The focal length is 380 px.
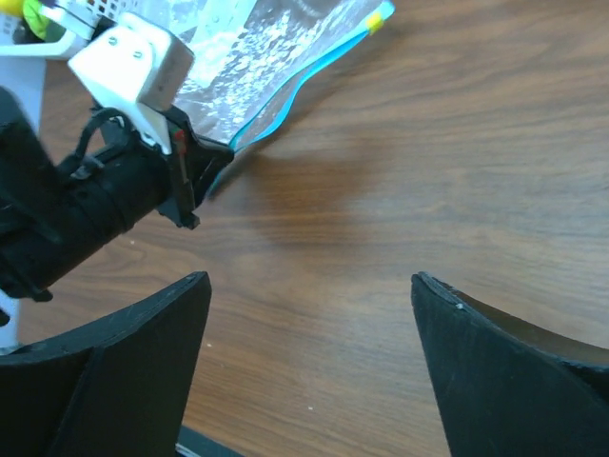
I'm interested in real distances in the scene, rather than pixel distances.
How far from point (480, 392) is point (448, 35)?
288 millimetres

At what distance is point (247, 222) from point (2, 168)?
226mm

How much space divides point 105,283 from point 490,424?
537mm

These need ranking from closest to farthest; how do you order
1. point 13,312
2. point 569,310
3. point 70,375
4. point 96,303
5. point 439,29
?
point 70,375, point 569,310, point 439,29, point 96,303, point 13,312

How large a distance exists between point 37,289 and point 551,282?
325mm

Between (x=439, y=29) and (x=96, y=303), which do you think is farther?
(x=96, y=303)

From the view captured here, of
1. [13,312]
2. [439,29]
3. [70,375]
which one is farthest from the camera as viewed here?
[13,312]

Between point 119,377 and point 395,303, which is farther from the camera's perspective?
point 395,303

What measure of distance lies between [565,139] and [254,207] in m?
0.266

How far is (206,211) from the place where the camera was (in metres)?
0.418

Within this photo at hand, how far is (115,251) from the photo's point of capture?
502mm

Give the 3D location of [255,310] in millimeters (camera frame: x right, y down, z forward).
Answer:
(-56, 76, 372)

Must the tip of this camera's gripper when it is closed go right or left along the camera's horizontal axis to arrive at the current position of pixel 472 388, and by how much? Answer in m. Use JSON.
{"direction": "right", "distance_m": 0.041}

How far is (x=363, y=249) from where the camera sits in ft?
1.037

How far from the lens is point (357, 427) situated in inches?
12.14

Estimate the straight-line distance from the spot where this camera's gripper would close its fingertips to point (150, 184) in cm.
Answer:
17.0

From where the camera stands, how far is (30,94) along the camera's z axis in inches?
25.20

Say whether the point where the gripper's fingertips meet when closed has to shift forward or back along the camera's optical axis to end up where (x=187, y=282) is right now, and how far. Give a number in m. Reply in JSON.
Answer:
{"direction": "back", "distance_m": 0.023}

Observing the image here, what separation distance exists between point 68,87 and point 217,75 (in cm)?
37.2

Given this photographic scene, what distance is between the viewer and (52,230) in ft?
0.707

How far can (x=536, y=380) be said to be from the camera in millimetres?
65

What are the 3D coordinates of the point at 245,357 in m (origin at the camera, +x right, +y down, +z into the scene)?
(-0.067, 0.123, 0.374)

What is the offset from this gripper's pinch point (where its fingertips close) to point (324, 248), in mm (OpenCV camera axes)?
(12, -6, 187)

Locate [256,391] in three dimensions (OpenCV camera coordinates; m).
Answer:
(-0.054, 0.154, 0.364)

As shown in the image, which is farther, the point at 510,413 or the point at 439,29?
the point at 439,29

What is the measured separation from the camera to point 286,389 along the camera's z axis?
0.346m

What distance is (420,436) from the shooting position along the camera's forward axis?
0.925 ft
